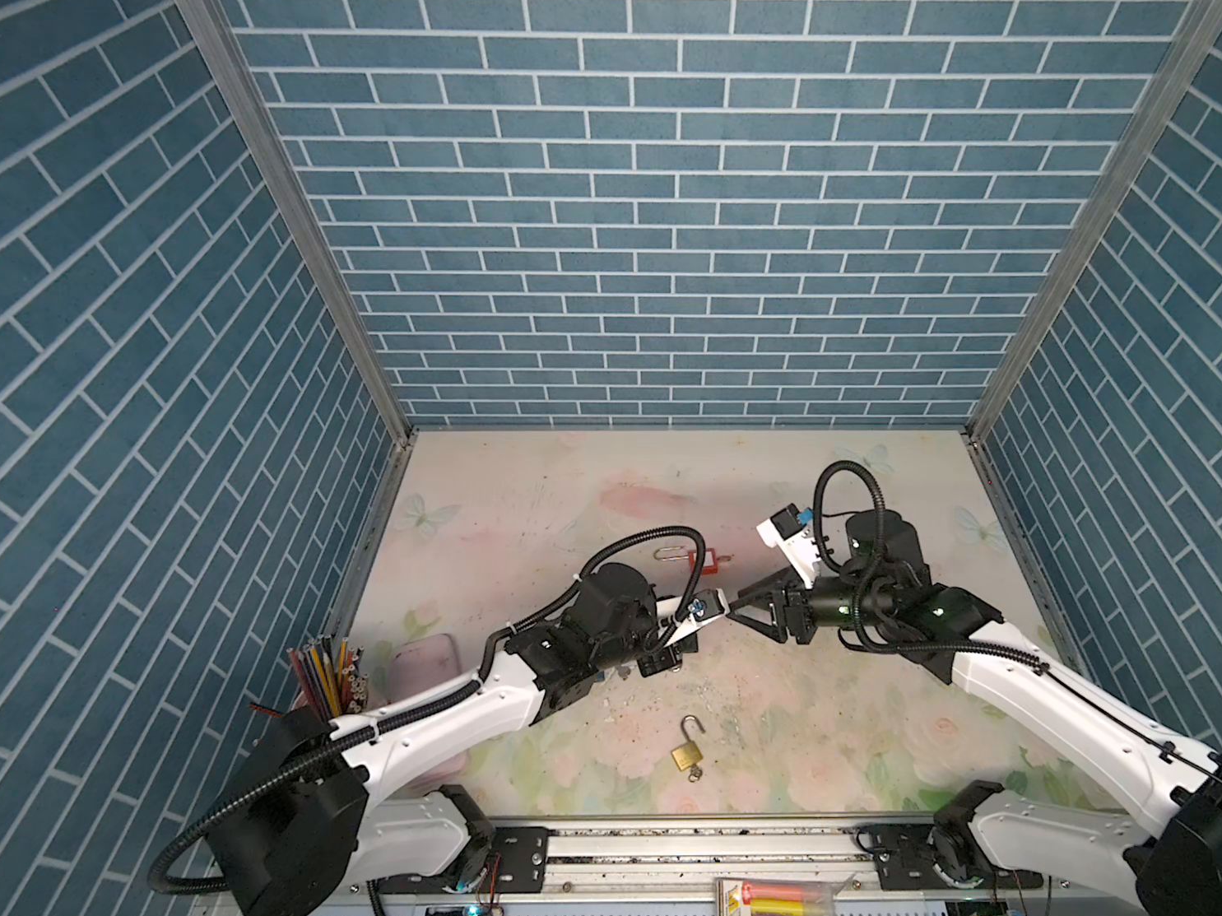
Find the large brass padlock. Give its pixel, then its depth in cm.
(688, 756), 84.2 cm
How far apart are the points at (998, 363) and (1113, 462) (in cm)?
32.1
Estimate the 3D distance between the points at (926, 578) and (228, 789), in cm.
62.1
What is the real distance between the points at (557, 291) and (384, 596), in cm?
58.5
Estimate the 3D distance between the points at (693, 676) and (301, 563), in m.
0.626
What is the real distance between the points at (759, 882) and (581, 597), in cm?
43.4
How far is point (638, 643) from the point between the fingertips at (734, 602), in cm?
13.1
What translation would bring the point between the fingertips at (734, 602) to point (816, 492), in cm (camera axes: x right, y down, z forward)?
7.9, -13.7, -9.2
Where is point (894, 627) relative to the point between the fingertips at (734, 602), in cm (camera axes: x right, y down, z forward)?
14.0, -0.6, -15.1
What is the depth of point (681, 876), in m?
0.744
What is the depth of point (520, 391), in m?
1.201
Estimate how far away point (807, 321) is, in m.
1.077
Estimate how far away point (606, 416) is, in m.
1.253
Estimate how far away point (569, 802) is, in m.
0.800
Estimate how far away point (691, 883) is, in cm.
74.4
